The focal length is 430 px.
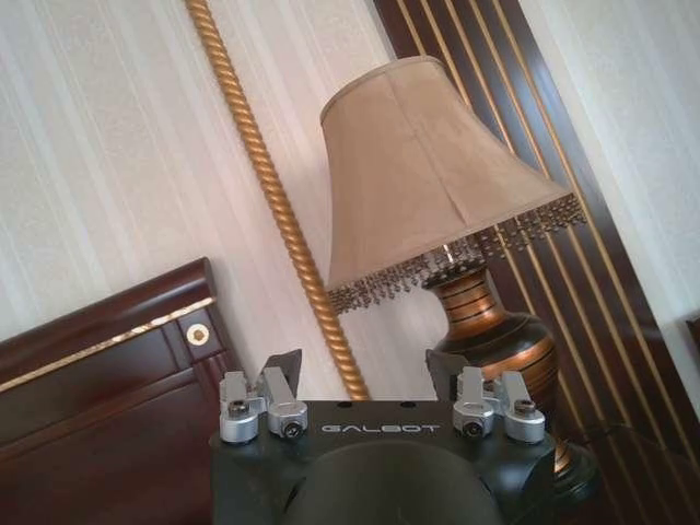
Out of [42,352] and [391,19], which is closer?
[42,352]

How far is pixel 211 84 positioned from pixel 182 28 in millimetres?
152

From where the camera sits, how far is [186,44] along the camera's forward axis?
95.7 centimetres

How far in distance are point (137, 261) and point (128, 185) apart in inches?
6.76

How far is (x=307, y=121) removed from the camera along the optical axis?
94.5 cm

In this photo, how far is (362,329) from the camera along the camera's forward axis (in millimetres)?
943

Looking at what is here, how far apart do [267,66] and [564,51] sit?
27.08 inches

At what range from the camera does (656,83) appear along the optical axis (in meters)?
1.010

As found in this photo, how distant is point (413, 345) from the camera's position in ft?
3.088

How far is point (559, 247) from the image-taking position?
94.7 centimetres

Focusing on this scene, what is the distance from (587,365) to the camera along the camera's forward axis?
36.97 inches

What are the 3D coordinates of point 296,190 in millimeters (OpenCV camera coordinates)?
(-105, -163, 938)

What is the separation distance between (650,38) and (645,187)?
36.3cm

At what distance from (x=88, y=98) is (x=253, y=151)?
0.405 m

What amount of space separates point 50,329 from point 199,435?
36.8cm

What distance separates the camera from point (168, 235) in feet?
3.071

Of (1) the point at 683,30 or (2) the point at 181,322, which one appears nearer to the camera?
(2) the point at 181,322

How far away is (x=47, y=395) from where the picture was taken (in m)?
0.866

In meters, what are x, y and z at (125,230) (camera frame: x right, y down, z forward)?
(-0.483, -0.077, 0.936)

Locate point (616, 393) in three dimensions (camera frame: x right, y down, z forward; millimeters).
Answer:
(600, 284, 938)

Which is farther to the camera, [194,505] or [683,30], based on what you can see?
[683,30]
